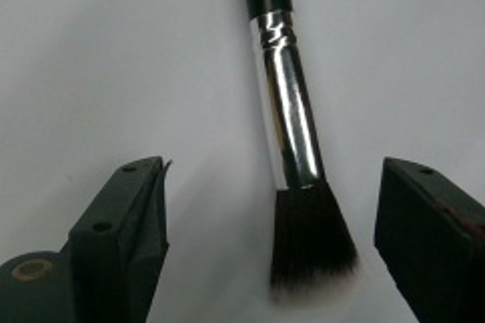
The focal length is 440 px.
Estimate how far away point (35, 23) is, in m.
0.116
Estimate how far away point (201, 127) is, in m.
0.122
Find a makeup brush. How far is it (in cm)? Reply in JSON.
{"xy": [313, 253], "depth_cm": 11.3}
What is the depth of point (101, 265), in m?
0.067
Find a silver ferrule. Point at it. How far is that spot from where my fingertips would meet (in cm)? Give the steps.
Where the fingertips would meet: at (268, 198), depth ≈ 11.4 cm
Silver ferrule: at (293, 145), depth ≈ 11.4 cm
Forward = object depth − fingertip depth = 11.4 − 11.4 = 0.0 cm
Right of the fingertips ≈ 0.7 cm
Down from the fingertips ≈ -1.4 cm
Total distance = √(forward² + right² + down²) = √(0.0² + 0.7² + (-1.4)²) = 1.6 cm
